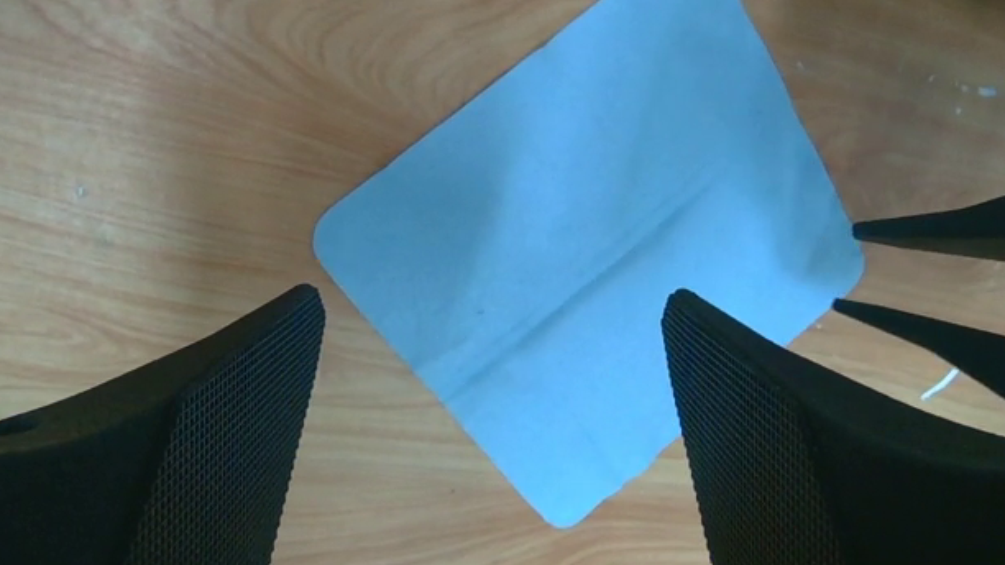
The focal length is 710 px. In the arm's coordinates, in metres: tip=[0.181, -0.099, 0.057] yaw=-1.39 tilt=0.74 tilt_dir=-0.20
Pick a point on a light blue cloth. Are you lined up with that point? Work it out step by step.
Light blue cloth: at (619, 183)
Spot straight below the gripper: (431, 245)
Offset right in the picture ≈ 0.057 m
Offset up in the picture ≈ 0.016 m
Picture right, in the arm's axes = (cos(yaw), sin(yaw)) = (cos(-1.39), sin(-1.39)) = (0.180, -0.984)
Picture up, in the arm's axes = (-sin(yaw), cos(yaw)) = (0.984, 0.180)
Move = offset right · picture right + offset up · picture up = 0.057 · (0.180, -0.984) + 0.016 · (0.984, 0.180) = (0.026, -0.053) m
Target = tip + move = (0.181, -0.099) + (0.026, -0.053) = (0.207, -0.152) m
Length of the move = √(0.026² + (-0.053)²) = 0.059 m
Lined up (within 0.02 m)? 0.059 ≥ 0.02, so no
